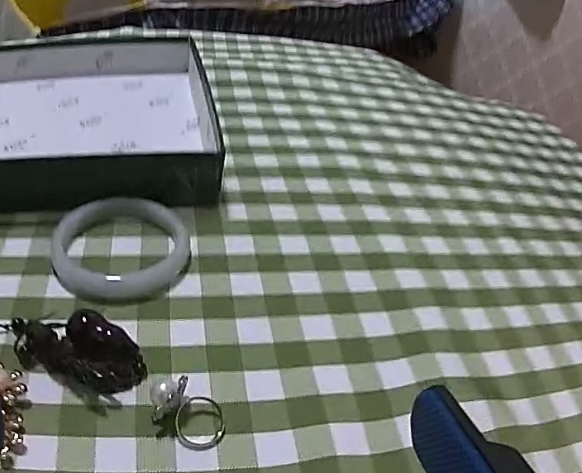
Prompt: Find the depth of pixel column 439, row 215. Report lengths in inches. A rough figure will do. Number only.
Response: 12

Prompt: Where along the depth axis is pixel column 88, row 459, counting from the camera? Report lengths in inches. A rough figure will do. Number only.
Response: 6

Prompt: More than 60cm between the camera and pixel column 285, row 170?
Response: no

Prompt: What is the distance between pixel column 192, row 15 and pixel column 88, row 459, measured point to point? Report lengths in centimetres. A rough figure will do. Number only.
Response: 74

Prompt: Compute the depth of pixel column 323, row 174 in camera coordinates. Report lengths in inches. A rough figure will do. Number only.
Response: 13

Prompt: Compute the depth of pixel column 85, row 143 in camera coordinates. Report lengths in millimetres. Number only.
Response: 313

